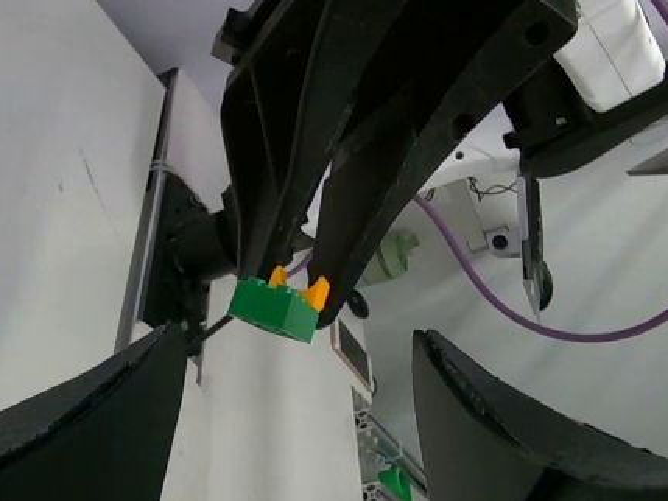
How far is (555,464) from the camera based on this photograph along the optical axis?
6.8cm

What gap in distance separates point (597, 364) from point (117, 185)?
1.260m

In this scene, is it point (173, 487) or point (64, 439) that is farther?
point (173, 487)

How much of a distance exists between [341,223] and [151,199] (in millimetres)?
449

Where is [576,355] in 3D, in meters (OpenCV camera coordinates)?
(0.570, 0.247, 1.433)

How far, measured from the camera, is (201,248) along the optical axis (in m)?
0.580

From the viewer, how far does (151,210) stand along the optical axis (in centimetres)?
60.3

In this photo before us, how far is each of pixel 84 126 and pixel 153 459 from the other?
50.6 centimetres

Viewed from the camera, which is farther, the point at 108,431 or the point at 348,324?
the point at 348,324

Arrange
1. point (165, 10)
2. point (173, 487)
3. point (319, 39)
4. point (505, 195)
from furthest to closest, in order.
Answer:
point (505, 195)
point (165, 10)
point (173, 487)
point (319, 39)

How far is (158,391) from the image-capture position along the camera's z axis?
12.2 cm

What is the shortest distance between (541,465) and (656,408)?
177.4 cm

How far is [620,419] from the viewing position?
162.4 centimetres

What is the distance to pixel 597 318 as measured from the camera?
1.308m

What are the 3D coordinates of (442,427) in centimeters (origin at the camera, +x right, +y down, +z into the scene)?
(1.9, 3.1, 10.6)

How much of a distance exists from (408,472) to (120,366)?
1025 millimetres

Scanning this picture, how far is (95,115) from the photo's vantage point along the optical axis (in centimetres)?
58.1

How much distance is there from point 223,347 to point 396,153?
19.78 inches

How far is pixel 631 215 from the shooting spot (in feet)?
3.667

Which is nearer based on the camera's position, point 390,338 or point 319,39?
point 319,39

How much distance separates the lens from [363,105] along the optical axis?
0.710 ft

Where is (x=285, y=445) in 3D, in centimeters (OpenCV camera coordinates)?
(-5.7, 23.0, 70.9)

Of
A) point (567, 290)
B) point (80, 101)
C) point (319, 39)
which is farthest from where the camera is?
point (567, 290)
